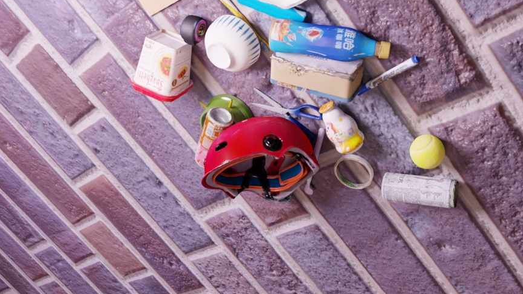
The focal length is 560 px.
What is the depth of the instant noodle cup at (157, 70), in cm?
119.5
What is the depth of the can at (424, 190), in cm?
113.1
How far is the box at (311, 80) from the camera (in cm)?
105.2
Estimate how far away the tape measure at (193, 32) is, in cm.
114.0
